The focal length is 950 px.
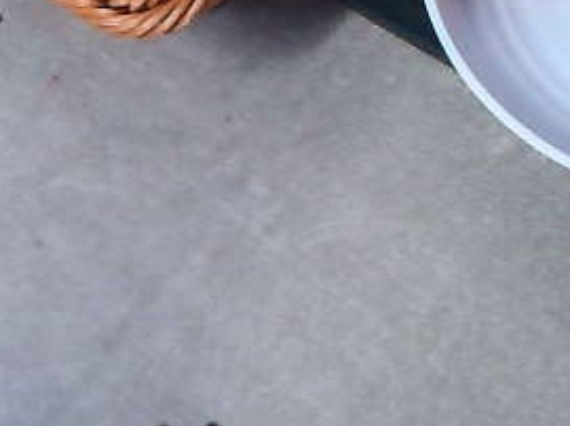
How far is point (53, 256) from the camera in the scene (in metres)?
0.357

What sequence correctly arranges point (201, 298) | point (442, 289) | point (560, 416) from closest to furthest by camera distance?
point (560, 416) < point (442, 289) < point (201, 298)

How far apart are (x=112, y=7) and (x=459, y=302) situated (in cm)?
15.1

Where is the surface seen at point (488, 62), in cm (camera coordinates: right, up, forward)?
(6.3, 4.7, 30.5)

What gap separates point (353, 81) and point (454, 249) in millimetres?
71

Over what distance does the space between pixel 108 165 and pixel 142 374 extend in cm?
8.2

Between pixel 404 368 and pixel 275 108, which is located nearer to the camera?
pixel 404 368

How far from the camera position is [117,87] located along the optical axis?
0.369m

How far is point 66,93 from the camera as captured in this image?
375mm

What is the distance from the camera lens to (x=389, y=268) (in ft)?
1.040

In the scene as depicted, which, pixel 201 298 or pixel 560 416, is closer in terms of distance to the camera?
pixel 560 416

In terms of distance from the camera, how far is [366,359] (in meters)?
0.311

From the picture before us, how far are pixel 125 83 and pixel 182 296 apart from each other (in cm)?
9.1

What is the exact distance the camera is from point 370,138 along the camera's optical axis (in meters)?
0.332

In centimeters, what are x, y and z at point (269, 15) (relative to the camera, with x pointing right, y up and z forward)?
(-0.6, 7.4, 35.7)

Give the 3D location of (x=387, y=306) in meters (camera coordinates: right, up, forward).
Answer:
(0.033, -0.031, 0.314)

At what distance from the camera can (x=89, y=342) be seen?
0.342 meters

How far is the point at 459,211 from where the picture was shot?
316 mm

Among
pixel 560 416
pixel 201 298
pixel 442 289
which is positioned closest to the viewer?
pixel 560 416

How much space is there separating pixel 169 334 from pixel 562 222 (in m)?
0.135

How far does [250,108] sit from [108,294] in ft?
0.282

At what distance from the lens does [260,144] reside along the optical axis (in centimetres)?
34.4

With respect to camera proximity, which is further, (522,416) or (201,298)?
(201,298)
